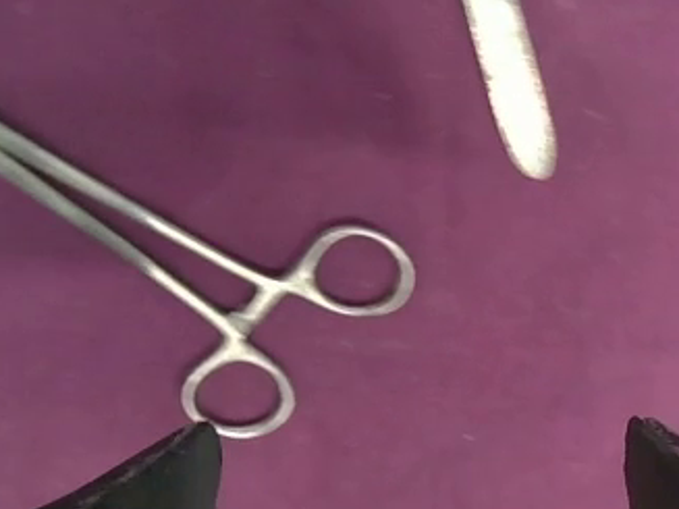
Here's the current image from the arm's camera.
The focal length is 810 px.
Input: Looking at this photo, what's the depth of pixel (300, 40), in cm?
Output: 17.0 centimeters, roughly.
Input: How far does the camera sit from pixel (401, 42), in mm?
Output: That's 174 millimeters.
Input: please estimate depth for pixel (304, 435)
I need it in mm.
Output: Depth: 222 millimeters.
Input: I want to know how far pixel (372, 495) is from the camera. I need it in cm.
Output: 24.0 centimeters or so.
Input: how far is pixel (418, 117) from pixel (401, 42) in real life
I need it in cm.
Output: ~1.8 centimeters
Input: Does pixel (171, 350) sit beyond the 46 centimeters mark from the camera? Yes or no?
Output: No
